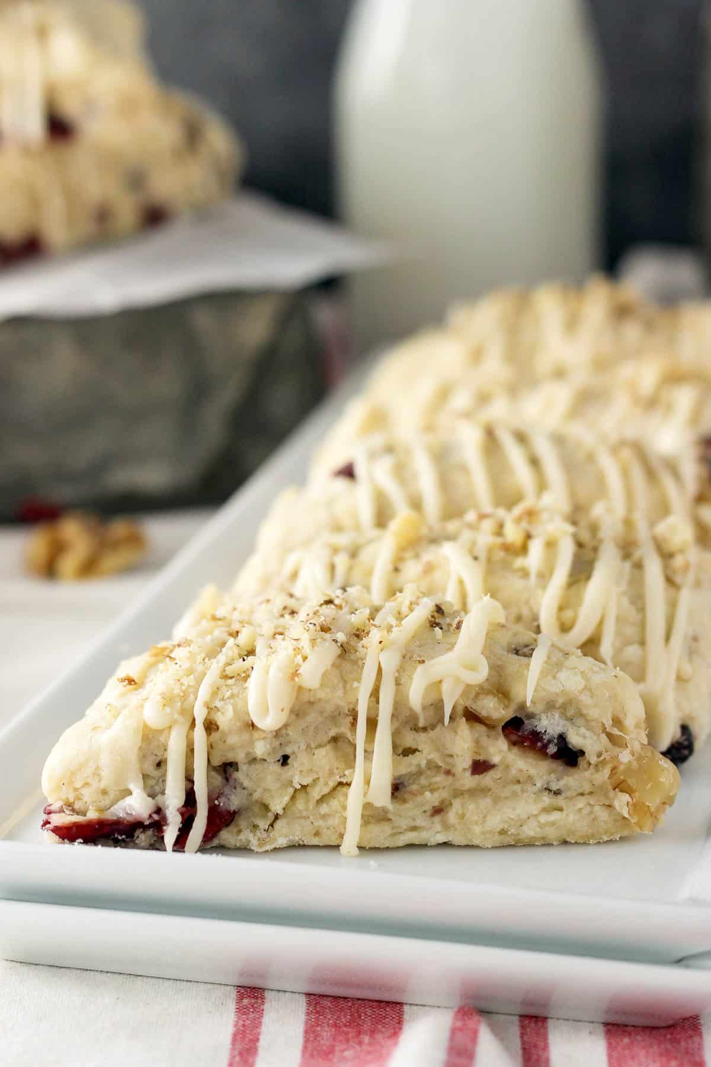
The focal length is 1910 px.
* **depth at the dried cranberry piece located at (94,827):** 28.3 cm
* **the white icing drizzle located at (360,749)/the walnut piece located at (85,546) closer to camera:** the white icing drizzle
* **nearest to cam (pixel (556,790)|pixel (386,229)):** pixel (556,790)
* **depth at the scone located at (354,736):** 29.0 cm
